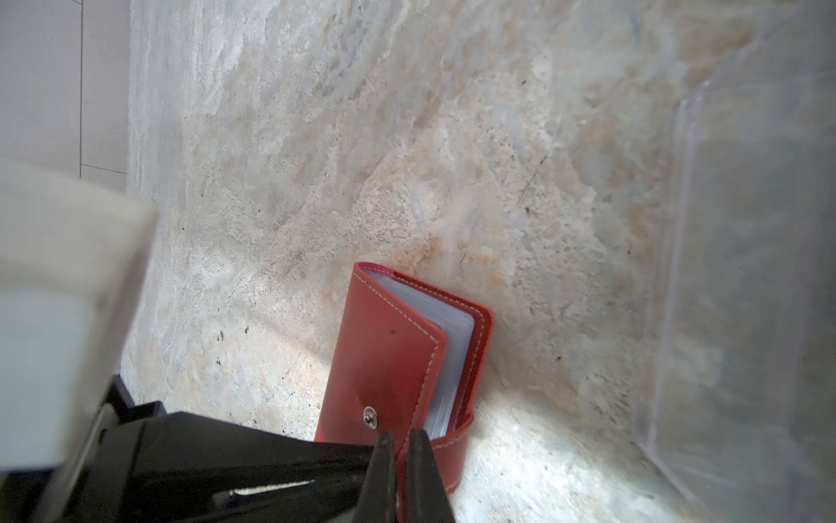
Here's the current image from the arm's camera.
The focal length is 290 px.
<question>what's the side-to-side gap from the fingers to the metal stud at 370,415
Measure in inches. Leave out the unit. Positive means right.</question>
<answer>-0.5</answer>
<question>gap between jaw tips and the card holder at 384,358 in inches? Leave out the unit.</question>
<answer>1.5</answer>
<question>Measured only along the gripper's pointing direction, how far away from the fingertips is the metal stud at 370,415 in inches? Leave out the unit.</question>
<answer>1.2</answer>
